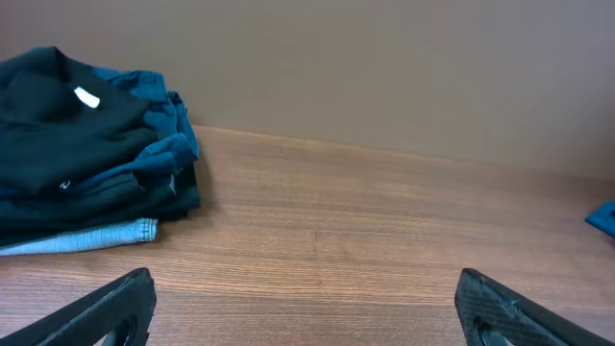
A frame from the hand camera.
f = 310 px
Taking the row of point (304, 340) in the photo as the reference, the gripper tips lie above it.
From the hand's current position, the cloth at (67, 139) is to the left.
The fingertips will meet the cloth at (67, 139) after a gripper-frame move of 8.9 inches left, 1.1 inches down and 8.1 inches forward.
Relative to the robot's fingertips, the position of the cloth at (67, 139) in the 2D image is higher.
